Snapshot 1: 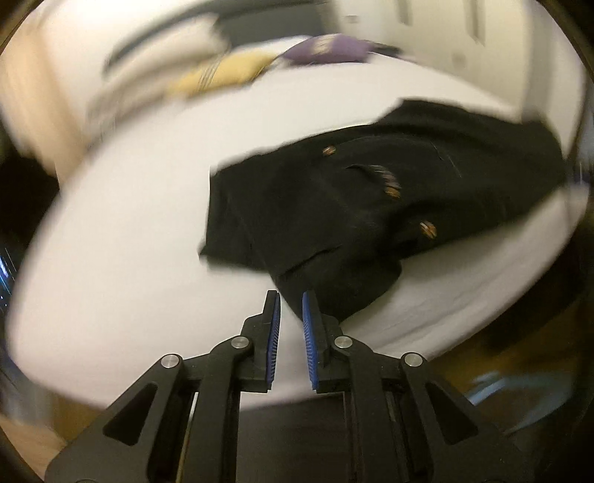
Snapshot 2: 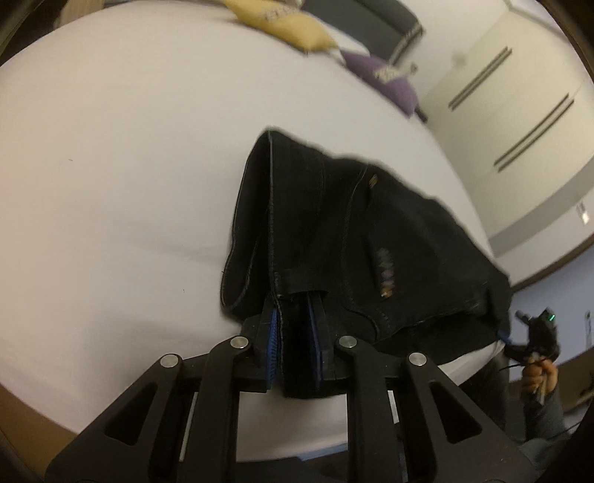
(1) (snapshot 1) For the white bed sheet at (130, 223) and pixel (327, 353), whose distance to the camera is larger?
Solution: the white bed sheet at (130, 223)
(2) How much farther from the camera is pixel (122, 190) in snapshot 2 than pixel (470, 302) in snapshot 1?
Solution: 2.6 centimeters
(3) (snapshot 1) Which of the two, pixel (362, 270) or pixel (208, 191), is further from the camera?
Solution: pixel (208, 191)
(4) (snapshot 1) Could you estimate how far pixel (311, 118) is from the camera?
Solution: 28.6 centimeters
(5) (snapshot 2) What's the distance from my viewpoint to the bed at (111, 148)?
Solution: 14.8 centimeters
